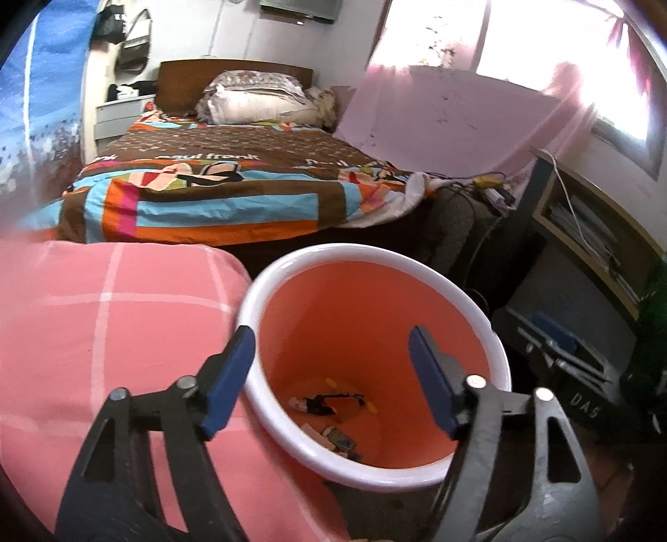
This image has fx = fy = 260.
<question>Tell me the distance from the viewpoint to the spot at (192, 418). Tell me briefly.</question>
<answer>Approximately 5.8 centimeters.</answer>
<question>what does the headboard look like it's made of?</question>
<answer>It looks like brown wood.</answer>
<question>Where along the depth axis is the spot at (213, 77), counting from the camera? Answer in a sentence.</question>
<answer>The spot at (213, 77) sits about 154.6 centimeters away.</answer>
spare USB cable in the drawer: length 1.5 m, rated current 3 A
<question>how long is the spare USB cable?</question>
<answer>1.5 m</answer>
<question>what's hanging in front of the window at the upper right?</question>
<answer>a sheer pink curtain</answer>
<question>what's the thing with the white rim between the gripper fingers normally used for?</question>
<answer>holding or collecting things</answer>
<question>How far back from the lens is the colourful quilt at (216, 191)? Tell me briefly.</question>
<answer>About 47.8 centimeters.</answer>
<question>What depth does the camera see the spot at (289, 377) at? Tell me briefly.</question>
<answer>Estimated at 39.8 centimeters.</answer>
